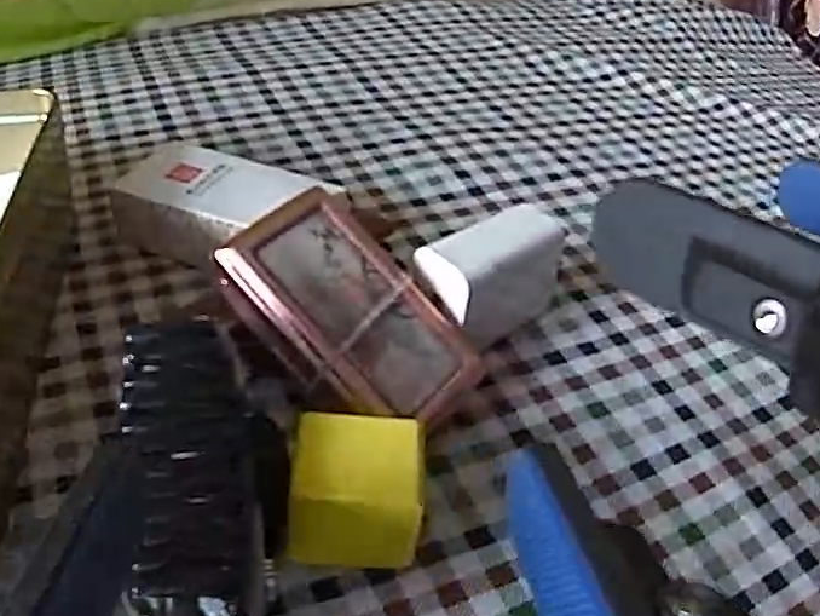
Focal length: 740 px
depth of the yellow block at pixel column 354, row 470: 6.2 inches
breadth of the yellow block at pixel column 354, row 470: 1.1 inches
